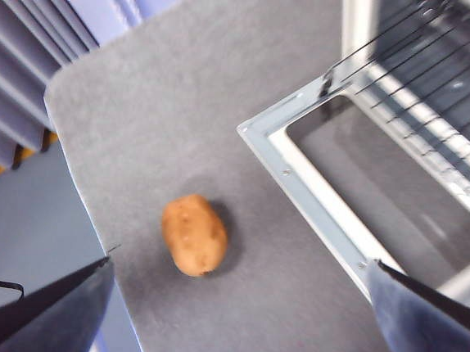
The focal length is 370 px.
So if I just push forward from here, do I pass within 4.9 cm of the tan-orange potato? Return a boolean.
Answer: false
